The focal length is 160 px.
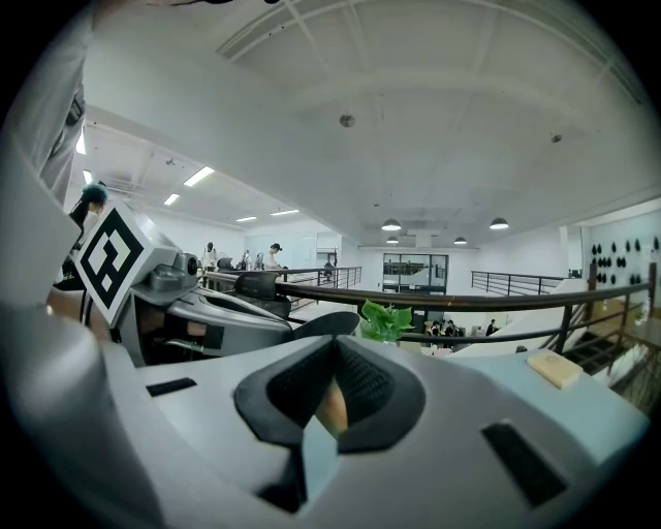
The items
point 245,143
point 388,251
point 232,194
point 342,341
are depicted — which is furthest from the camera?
point 388,251

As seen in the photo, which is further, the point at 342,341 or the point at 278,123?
the point at 278,123

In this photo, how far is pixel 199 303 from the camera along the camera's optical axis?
0.093 meters

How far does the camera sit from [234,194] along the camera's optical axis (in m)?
4.057

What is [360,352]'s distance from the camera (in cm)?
8.0

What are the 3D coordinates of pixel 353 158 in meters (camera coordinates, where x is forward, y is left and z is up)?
(2.753, -0.361, 2.016)

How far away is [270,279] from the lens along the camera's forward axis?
2.880 ft

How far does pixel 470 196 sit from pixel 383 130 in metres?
3.162

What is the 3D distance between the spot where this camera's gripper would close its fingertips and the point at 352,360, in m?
0.029

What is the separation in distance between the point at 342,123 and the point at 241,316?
2183 millimetres

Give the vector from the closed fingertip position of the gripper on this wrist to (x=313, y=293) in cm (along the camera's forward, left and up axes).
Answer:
(75.4, 11.7, -13.7)

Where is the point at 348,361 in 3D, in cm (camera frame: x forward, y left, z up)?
(8.7, -0.8, -6.3)

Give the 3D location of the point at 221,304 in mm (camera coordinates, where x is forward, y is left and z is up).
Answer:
(131, 113, -44)

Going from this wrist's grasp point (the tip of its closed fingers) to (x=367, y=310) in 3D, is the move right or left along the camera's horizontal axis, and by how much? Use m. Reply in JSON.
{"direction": "right", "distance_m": 0.095}

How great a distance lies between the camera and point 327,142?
94.16 inches

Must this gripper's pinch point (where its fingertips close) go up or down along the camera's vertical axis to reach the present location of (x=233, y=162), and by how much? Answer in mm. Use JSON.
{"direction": "up", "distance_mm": 1179}

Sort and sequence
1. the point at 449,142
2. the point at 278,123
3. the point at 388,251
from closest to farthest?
the point at 278,123
the point at 449,142
the point at 388,251

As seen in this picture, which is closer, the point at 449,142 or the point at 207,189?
the point at 449,142

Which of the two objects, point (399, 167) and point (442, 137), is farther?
point (399, 167)

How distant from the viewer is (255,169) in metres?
1.720

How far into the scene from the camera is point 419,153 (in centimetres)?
240.2

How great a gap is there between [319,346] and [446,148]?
355.8 cm

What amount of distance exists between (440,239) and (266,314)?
6.705m

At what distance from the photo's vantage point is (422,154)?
2.409 metres

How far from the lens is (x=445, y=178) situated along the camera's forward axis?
2.904m

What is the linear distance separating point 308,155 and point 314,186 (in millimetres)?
608

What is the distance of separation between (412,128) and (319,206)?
2288 mm
